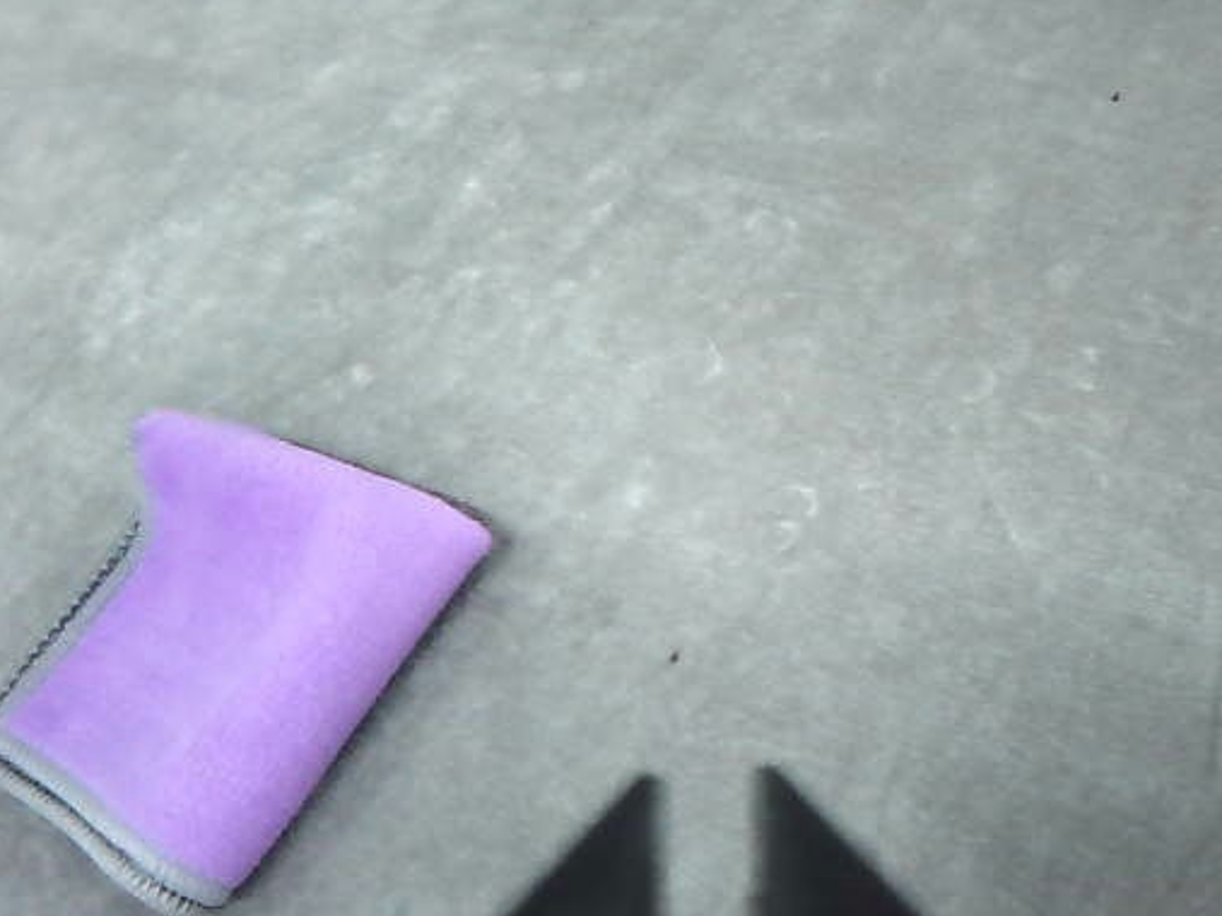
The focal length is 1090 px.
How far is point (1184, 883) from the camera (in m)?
0.23
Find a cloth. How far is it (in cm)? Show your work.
Position in the image: (237, 673)
Endpoints: (61, 831), (335, 458)
Size in pixels = √((335 − 61)² + (831 − 458)²) = 463 px
Real size ≈ 12.6 cm
Distance = focal length × real size ÷ size in pixels = 1090 × 12.6 ÷ 463 = 29.7 cm
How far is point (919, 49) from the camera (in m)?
0.41
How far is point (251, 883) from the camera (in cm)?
28.4
